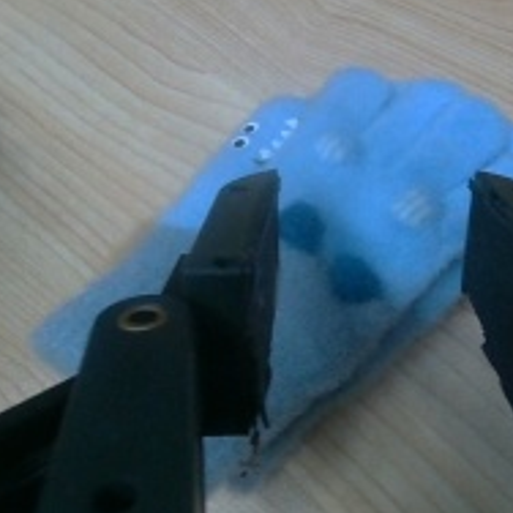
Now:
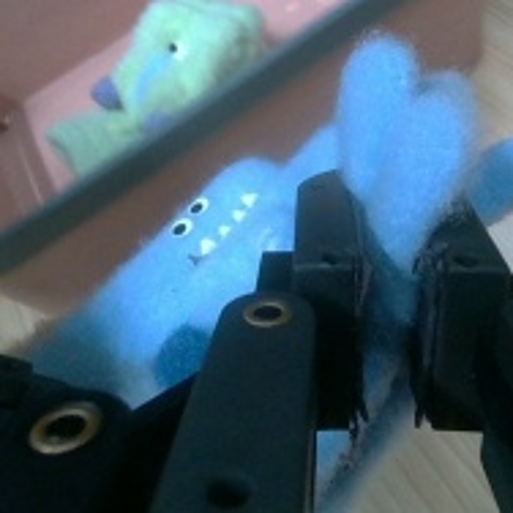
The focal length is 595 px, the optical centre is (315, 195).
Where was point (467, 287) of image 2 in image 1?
on the gripper
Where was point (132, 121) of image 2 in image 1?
out of view
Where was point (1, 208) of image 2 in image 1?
out of view
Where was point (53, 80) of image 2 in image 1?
out of view
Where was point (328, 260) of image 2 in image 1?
on the gripper
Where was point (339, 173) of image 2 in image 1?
moved
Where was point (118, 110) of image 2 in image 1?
out of view
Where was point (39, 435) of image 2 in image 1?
on the gripper
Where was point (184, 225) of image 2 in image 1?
moved
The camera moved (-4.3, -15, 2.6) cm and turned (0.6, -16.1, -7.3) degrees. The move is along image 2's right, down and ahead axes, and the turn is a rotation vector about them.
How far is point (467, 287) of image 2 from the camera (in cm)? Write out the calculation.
In image 1: it moves with the camera, so can't triangulate
Depth by eye ≈ 7.5 cm
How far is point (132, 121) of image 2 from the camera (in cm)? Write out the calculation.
In image 1: out of view, so can't triangulate
Depth by eye ≈ 27.8 cm
